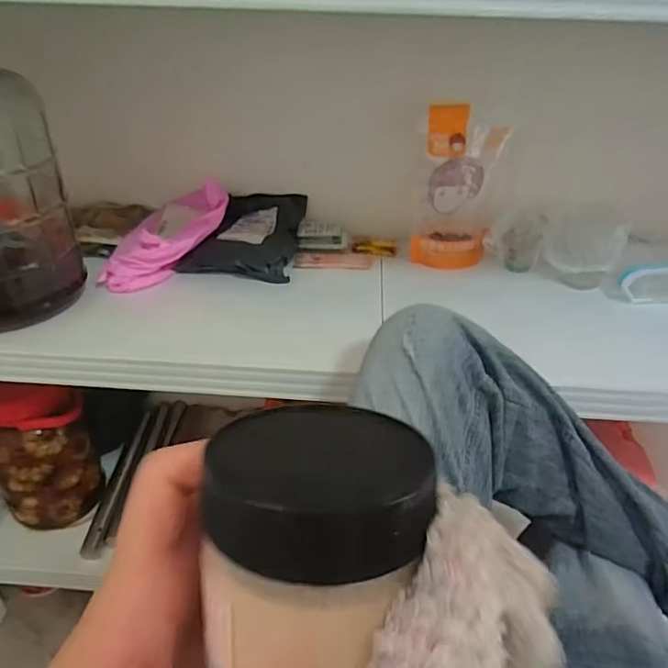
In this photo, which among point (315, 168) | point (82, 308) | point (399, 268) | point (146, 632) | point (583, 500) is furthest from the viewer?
point (315, 168)

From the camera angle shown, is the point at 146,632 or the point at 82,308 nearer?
the point at 146,632

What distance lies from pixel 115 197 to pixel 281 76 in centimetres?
44.9

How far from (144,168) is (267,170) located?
0.28m

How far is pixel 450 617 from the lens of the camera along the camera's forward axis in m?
0.12

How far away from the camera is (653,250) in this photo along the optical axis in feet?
2.64

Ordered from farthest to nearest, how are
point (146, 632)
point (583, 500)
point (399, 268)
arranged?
point (399, 268) > point (583, 500) > point (146, 632)

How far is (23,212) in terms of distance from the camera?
65.3 centimetres

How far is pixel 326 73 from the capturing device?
1.12 m

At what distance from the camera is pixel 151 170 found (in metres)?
1.15

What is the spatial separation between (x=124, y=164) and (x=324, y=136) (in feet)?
1.46

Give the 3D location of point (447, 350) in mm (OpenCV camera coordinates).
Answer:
(112, 17, 512)

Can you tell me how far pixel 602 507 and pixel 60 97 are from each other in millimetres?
1100

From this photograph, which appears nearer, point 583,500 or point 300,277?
point 583,500

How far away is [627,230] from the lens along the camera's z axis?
793mm

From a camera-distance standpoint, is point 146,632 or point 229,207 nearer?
point 146,632

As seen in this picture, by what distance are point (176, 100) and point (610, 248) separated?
0.89 metres

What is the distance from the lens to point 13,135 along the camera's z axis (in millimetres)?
636

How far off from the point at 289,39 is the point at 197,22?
7.34 inches

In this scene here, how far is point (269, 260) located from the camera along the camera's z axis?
0.81 m

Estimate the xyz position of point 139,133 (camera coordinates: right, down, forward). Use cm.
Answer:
(-41.4, -42.6, 110.1)

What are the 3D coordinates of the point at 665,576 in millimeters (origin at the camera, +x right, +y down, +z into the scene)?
(343, 251, 536)

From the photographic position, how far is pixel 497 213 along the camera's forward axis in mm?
860
